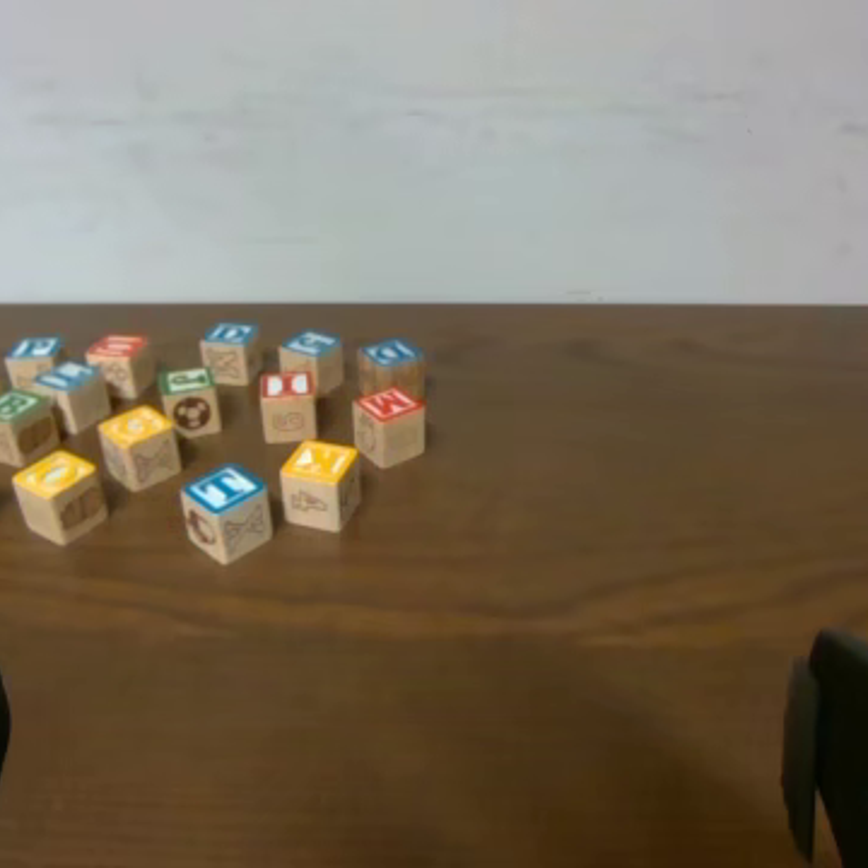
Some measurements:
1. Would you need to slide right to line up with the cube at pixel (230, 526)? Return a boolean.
false
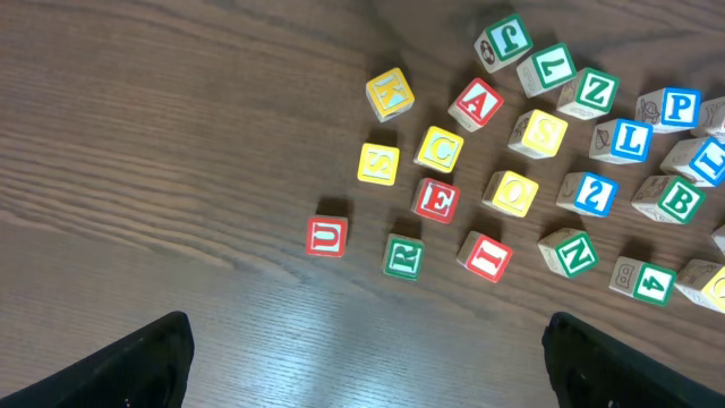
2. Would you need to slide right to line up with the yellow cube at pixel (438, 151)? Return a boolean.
true
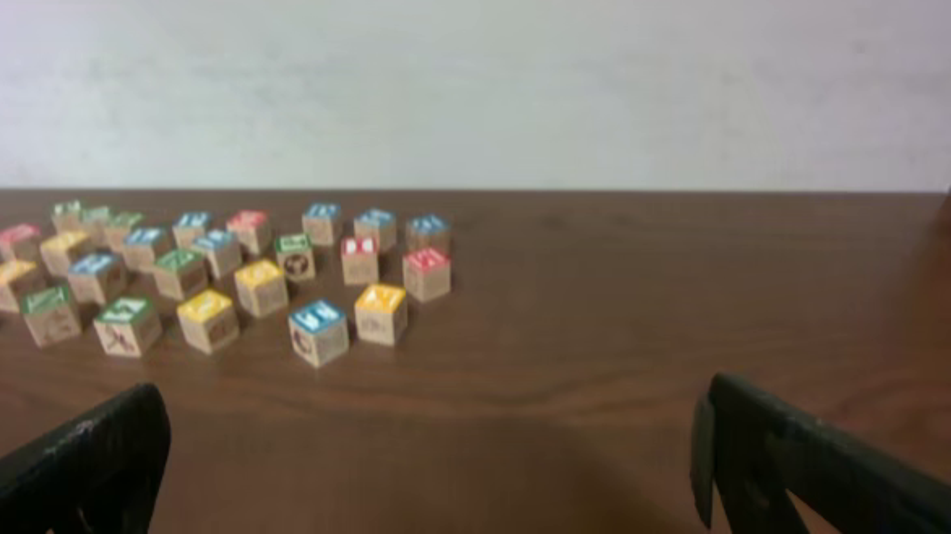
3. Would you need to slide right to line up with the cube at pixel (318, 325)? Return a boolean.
false
